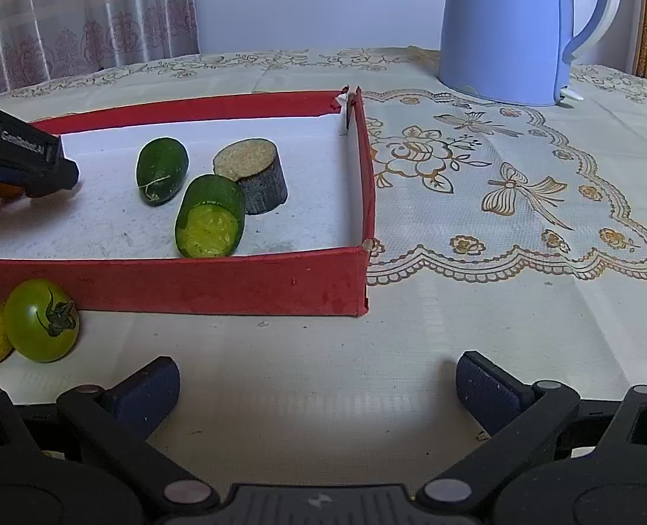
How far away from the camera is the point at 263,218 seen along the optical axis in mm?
236

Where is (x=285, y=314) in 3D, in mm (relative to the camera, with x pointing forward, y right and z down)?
(179, -16, 21)

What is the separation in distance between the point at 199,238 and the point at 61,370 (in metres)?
0.086

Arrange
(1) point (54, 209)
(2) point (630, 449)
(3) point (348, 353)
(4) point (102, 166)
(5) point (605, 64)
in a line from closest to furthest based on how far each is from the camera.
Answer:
(2) point (630, 449) → (3) point (348, 353) → (1) point (54, 209) → (4) point (102, 166) → (5) point (605, 64)

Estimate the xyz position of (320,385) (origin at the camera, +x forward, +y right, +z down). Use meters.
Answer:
(0.154, -0.001, 0.044)

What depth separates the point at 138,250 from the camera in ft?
0.718

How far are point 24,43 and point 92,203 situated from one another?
2.979 feet

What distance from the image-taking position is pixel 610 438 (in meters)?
0.064

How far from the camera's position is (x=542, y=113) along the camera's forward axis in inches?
15.26

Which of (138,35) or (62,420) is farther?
(138,35)

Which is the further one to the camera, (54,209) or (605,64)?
(605,64)

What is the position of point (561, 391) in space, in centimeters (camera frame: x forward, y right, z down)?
(8.6, 5.3, 2.9)

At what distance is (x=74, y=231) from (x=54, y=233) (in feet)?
0.049

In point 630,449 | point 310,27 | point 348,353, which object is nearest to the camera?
point 630,449

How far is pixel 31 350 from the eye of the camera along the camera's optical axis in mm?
149

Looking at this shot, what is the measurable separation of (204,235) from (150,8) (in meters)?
1.247

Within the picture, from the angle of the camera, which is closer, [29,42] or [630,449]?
[630,449]

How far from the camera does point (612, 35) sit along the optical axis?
70.8 centimetres

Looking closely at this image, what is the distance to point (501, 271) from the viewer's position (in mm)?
200

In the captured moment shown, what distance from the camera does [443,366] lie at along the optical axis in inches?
6.25

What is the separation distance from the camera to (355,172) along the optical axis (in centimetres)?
25.4

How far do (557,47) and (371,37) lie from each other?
2.493 feet
